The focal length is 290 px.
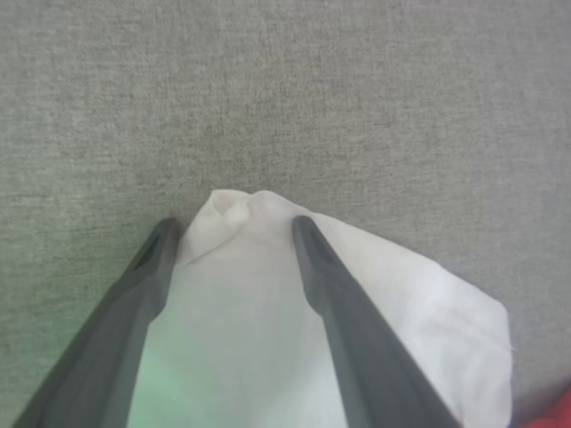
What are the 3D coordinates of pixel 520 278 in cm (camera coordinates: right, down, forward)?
(9.6, 2.7, 13.0)

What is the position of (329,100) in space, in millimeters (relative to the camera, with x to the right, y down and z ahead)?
(15, -38, 99)

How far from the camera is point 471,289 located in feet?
0.40

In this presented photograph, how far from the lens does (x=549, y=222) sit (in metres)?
0.13

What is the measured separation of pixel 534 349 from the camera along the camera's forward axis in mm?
139

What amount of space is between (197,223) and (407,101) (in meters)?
0.09

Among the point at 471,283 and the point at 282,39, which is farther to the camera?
the point at 471,283

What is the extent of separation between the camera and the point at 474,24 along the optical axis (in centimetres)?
11.5

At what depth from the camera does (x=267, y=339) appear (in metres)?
0.10

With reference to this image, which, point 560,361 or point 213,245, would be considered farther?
point 560,361

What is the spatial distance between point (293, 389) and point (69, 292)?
8.1 centimetres

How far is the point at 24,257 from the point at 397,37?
5.62 inches

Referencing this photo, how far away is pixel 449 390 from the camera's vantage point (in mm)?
120

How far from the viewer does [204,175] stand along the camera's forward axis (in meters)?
0.09

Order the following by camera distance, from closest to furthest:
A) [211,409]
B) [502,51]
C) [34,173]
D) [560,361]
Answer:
1. [34,173]
2. [211,409]
3. [502,51]
4. [560,361]

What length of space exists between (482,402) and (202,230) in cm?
13.3

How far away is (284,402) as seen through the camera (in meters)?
0.10

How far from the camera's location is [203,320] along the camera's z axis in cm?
9.5

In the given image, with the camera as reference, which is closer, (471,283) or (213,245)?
(213,245)

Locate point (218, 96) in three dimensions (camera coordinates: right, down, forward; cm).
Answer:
(-2.1, -3.8, 8.9)

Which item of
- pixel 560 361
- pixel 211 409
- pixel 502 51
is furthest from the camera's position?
pixel 560 361

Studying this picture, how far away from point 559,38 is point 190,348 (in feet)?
0.63

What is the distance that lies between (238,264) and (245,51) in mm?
70
